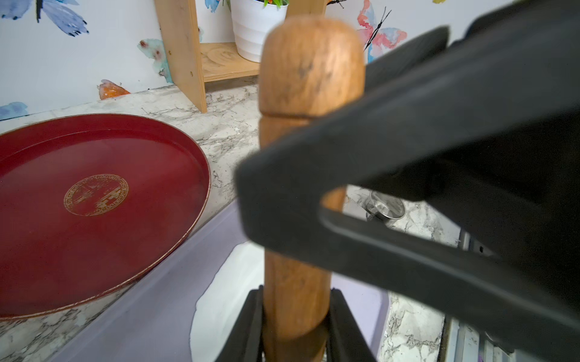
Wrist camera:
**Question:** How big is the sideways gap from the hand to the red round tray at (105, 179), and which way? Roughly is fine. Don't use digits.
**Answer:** left: eleven inches

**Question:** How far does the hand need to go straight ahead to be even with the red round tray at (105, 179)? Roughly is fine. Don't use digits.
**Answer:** eight inches

